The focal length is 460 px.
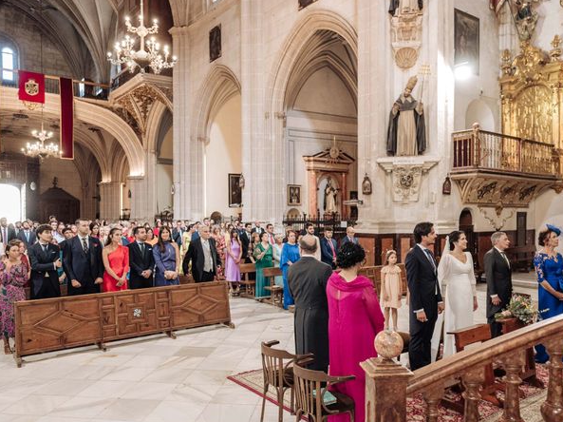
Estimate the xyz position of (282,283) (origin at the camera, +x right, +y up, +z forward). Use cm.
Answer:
(2, -146, 912)

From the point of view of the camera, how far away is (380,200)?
36.8 ft

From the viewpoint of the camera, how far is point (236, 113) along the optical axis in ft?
65.8

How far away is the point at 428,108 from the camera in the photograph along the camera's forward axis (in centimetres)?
1085

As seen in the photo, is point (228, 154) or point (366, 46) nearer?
point (366, 46)

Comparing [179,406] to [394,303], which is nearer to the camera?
[179,406]

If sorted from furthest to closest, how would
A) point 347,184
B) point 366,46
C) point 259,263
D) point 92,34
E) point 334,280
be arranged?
point 92,34 > point 347,184 > point 366,46 > point 259,263 > point 334,280

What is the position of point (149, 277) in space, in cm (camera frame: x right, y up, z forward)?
(-204, -102, 707)

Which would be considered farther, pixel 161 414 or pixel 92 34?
pixel 92 34

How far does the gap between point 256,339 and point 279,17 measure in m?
11.6

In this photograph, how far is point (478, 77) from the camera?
41.7ft

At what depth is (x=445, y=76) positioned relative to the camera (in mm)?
10941

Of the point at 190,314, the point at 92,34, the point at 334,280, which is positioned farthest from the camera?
the point at 92,34

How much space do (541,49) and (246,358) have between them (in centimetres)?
1217

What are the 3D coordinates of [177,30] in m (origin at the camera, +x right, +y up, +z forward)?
(-4.41, 7.61, 19.44)

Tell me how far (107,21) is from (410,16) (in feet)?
58.4

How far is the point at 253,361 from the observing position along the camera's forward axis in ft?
18.1

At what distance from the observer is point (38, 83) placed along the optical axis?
18452 mm

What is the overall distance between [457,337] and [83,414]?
11.0ft

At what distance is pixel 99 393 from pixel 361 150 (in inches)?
344

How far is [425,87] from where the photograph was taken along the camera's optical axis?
10903mm

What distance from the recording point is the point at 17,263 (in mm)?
6028

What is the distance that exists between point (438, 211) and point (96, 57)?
20.3 metres
